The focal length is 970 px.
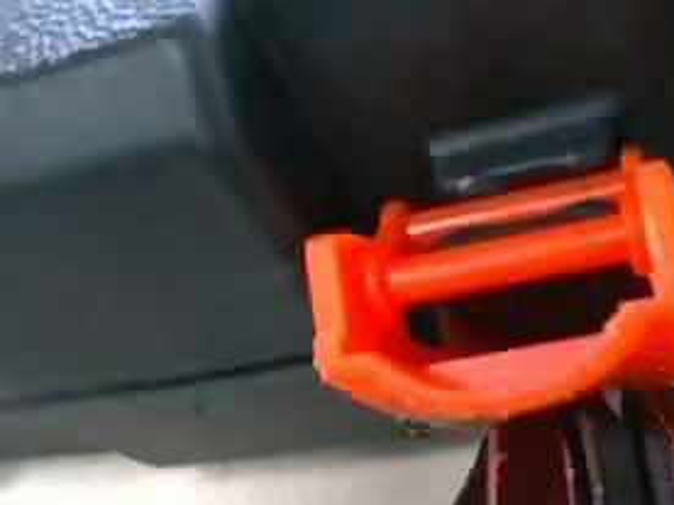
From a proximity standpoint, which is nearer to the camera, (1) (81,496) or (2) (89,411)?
(2) (89,411)

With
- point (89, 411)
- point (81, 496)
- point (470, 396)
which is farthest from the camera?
point (81, 496)

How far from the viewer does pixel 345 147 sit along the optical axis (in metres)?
0.08

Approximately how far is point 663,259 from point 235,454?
6.6cm

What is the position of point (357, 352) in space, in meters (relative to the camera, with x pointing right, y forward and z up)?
(0.002, 0.067, -0.007)

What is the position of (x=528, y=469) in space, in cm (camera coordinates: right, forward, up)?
(1.5, 7.3, -1.7)

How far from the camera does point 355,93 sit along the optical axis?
74 mm

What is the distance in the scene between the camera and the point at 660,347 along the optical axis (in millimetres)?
65

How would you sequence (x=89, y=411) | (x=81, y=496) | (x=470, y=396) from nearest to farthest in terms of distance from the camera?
(x=470, y=396)
(x=89, y=411)
(x=81, y=496)

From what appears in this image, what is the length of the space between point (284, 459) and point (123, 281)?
0.04 metres

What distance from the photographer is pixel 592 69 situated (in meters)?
0.07

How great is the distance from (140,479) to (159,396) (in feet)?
0.09

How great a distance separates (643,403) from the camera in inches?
3.09

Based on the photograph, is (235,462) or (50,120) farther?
(235,462)

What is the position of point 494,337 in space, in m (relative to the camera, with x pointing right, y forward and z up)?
(0.012, 0.074, -0.007)

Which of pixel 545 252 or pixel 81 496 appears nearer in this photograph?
pixel 545 252

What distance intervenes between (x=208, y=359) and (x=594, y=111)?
4.2 cm

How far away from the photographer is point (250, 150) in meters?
0.07

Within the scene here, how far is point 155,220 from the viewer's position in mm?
74

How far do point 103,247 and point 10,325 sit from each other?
1.7 cm

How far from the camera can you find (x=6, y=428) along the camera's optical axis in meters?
0.11

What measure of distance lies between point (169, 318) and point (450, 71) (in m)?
0.03

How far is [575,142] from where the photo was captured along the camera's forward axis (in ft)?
0.24
